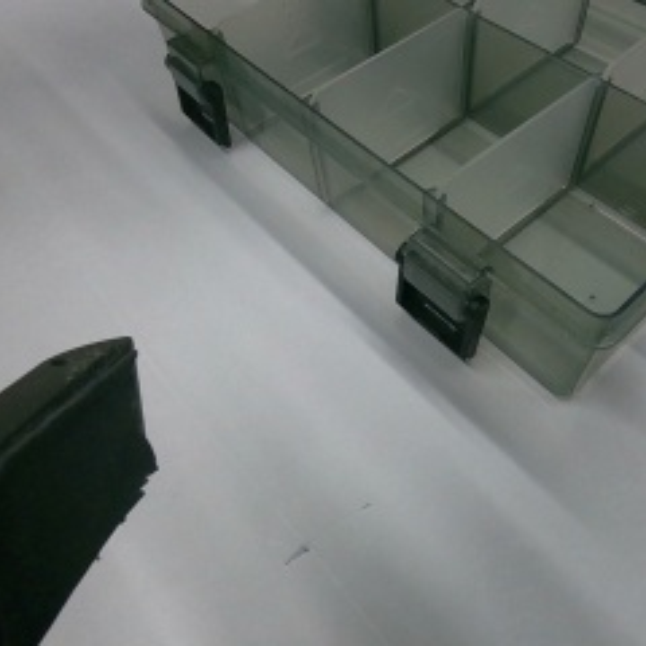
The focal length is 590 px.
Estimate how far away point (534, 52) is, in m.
0.17
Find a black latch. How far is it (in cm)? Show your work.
Position in the image: (442, 289)
Edge pixels: (400, 274), (484, 323)
Apparent size = √((484 - 400)² + (323 - 274)²) = 97 px
Actual size ≈ 2.4 cm
Distance = focal length × actual size / apparent size = 590 × 2.4 / 97 = 14.6 cm
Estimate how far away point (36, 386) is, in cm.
7.0
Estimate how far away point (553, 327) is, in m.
0.13
